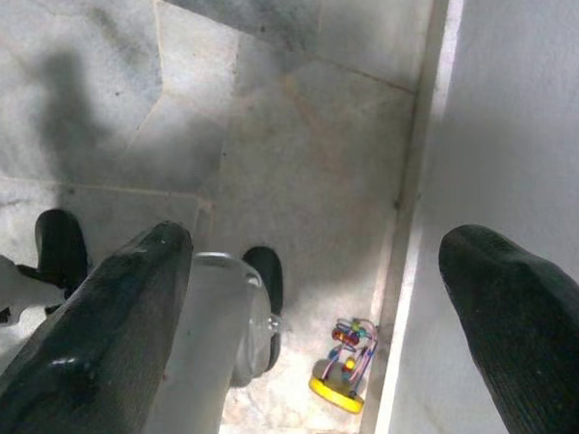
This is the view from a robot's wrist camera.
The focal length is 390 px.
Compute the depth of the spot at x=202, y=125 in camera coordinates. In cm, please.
62.3 centimeters.
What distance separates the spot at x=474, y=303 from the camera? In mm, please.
The depth is 87 millimeters.
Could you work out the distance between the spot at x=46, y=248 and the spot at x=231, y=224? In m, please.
~0.280 meters
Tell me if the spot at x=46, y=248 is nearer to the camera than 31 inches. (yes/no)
Yes
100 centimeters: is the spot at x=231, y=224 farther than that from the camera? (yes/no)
No
